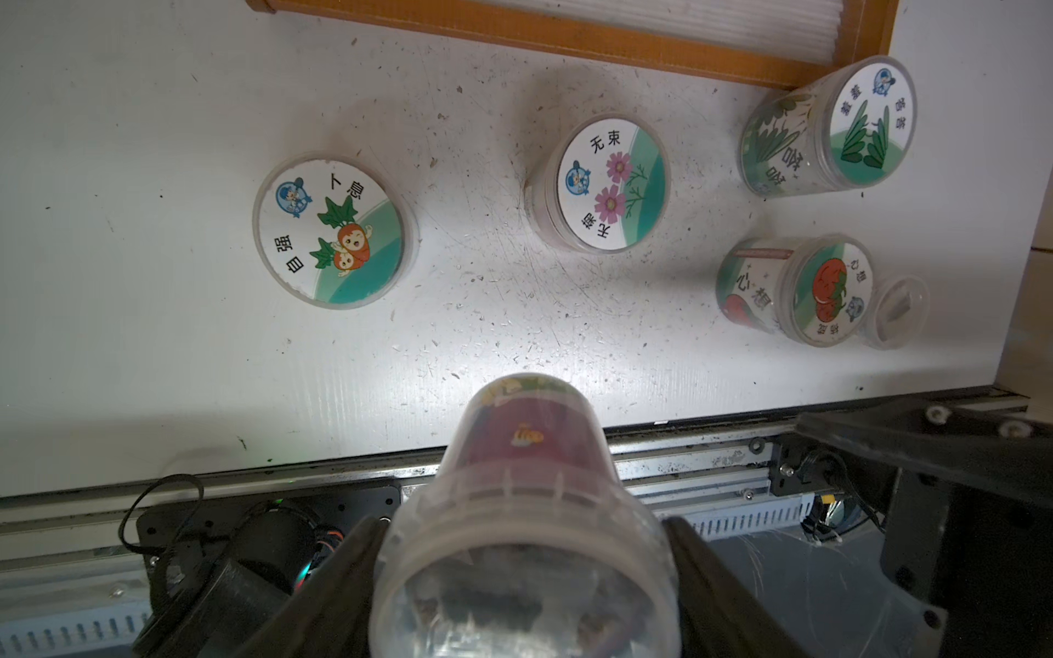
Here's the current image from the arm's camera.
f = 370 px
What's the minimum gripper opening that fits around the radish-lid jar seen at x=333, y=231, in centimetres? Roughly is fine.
About 8 centimetres.
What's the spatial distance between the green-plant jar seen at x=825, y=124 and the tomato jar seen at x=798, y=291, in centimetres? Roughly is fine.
Roughly 11 centimetres in a straight line.
